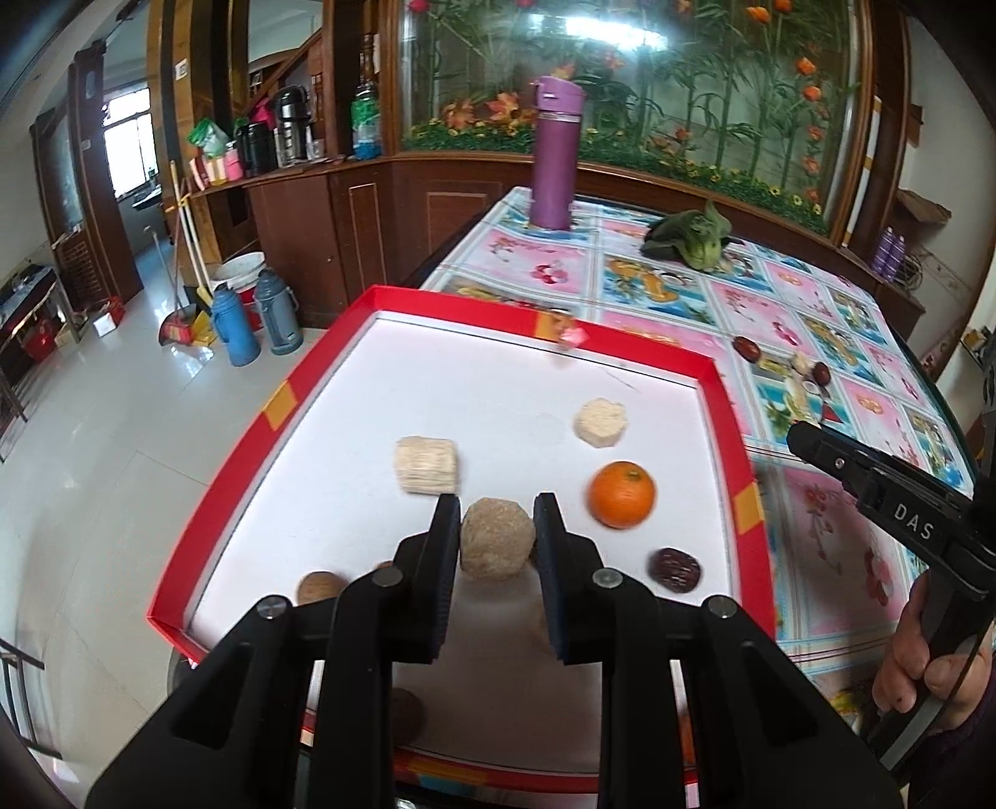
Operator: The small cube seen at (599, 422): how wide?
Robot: 27 millimeters
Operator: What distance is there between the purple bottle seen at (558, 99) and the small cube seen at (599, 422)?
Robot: 423 millimeters
